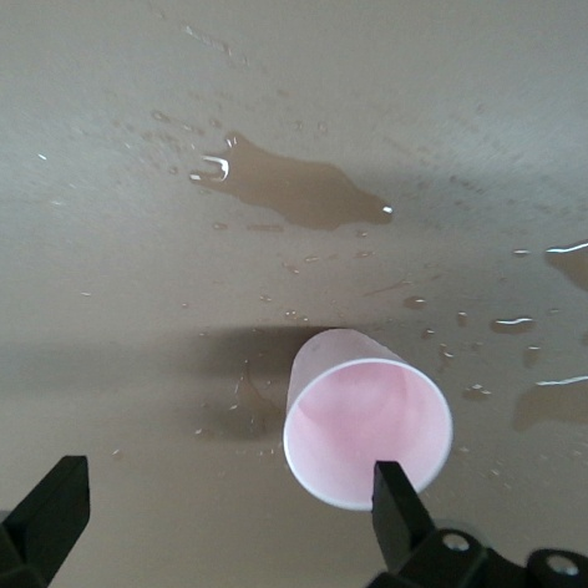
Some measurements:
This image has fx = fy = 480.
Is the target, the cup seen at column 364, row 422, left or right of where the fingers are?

right

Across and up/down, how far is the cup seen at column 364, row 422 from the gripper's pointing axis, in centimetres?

right by 7.2, down by 2.2

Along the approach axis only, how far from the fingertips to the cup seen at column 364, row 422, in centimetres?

13.0

